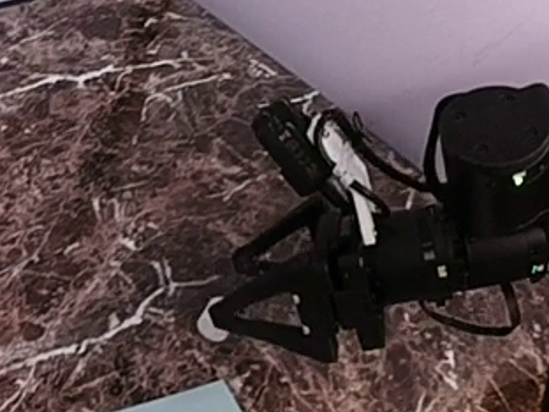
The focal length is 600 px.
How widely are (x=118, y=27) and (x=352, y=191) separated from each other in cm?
44.6

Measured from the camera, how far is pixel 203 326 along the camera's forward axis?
435 millimetres

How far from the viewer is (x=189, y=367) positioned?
16.09 inches

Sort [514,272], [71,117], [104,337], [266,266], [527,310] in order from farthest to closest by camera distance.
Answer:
[527,310]
[71,117]
[266,266]
[104,337]
[514,272]

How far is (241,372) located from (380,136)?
490mm

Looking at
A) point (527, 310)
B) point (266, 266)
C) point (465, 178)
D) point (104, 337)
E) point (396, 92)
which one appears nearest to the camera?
point (465, 178)

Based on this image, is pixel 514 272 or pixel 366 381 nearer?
pixel 514 272

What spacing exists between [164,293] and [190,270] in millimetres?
35

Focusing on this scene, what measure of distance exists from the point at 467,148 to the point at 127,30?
51.3 centimetres

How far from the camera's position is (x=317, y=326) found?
335mm

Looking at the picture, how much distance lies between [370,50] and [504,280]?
52.1cm

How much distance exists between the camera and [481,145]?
278 mm

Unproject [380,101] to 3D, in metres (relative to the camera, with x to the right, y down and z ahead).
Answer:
(0.145, -0.143, 0.810)

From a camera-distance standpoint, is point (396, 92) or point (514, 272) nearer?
point (514, 272)

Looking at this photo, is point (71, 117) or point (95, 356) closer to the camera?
point (95, 356)

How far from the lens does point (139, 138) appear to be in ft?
1.826

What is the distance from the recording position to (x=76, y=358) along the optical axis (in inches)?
14.75

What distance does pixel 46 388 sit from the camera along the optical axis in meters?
0.350

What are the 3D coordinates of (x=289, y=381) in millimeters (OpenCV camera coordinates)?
(10, 129, 436)

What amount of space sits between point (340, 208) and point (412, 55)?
474mm

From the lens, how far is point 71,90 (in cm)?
56.1

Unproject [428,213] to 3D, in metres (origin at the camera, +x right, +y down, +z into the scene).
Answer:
(0.089, 0.005, 0.344)

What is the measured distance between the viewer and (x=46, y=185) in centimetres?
46.6
